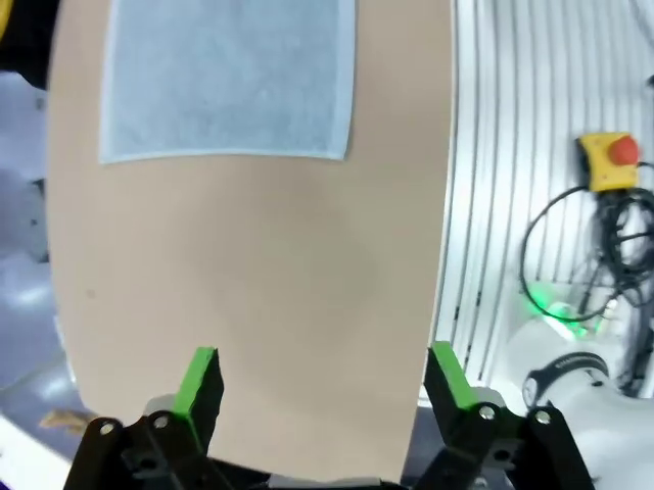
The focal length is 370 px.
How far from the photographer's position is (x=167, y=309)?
469 millimetres

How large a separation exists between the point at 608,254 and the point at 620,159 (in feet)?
0.496

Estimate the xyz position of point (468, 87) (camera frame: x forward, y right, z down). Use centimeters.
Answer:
(45.6, 19.9, -22.8)

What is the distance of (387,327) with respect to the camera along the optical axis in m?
0.411

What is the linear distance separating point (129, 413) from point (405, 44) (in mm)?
684

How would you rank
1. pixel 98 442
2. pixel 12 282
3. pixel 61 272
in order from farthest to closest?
pixel 12 282 > pixel 61 272 > pixel 98 442

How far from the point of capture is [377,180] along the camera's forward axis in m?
0.380

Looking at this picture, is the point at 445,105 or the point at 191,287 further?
the point at 191,287

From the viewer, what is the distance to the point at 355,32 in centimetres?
34.9

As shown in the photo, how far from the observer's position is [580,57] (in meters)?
0.406

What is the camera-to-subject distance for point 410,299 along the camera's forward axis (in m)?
0.399

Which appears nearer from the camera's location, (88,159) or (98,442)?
(98,442)

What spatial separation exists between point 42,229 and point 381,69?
4.323 ft

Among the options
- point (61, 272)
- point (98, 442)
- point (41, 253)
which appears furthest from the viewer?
point (41, 253)

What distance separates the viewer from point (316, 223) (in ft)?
1.322

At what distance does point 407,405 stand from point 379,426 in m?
0.049

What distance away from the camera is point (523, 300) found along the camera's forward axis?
0.496 m

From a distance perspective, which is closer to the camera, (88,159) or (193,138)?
(193,138)

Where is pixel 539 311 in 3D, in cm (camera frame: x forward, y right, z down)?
(48.3, 31.6, 9.1)

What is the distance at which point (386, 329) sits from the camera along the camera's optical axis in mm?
412

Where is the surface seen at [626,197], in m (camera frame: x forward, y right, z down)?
(0.408, 0.438, -0.078)

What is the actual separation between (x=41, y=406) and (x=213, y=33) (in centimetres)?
287.4

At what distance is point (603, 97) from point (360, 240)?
1.446ft
